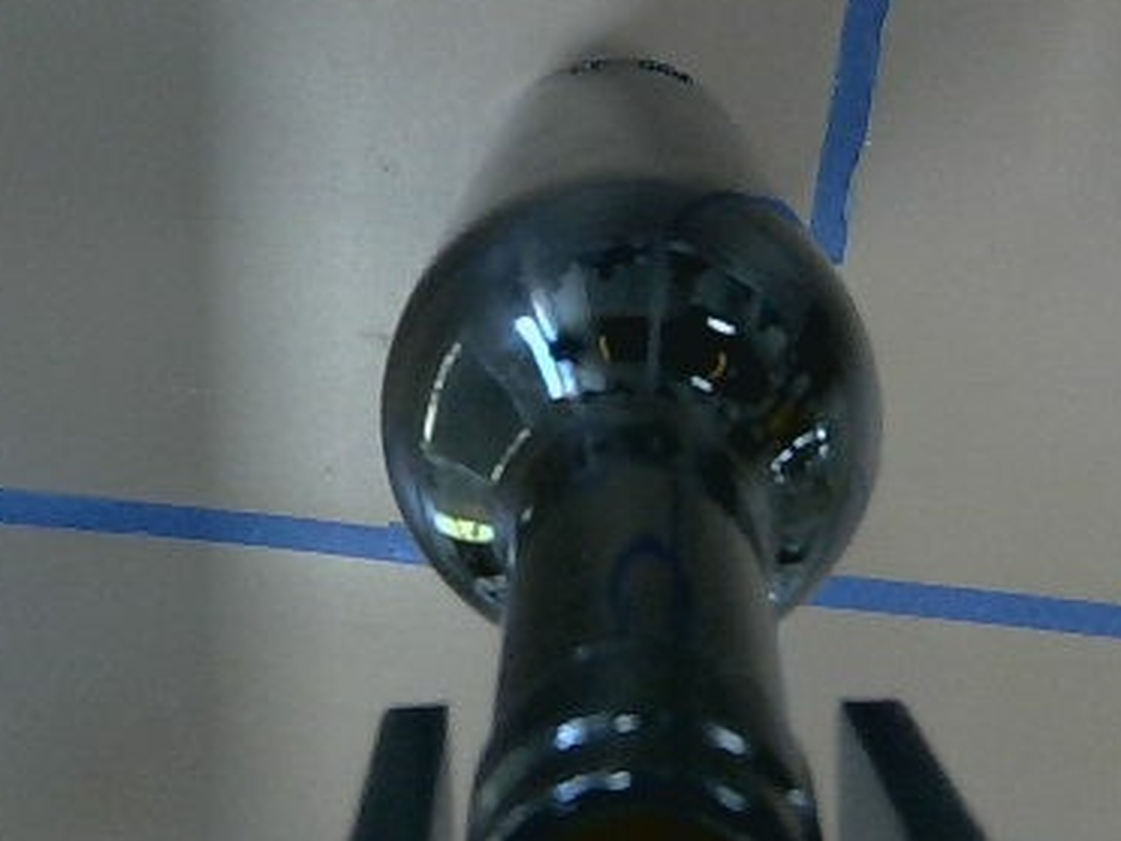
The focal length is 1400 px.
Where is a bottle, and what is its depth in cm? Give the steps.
Position in the image: (631, 405)
Edge pixels: (411, 526), (854, 526)
Apparent size = 854 - 411 = 443 px
Actual size ≈ 6.2 cm
Distance = focal length * actual size / apparent size = 1400 * 6.2 / 443 = 19.6 cm
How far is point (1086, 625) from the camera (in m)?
0.376
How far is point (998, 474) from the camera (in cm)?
36.5
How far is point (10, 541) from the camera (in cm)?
38.2
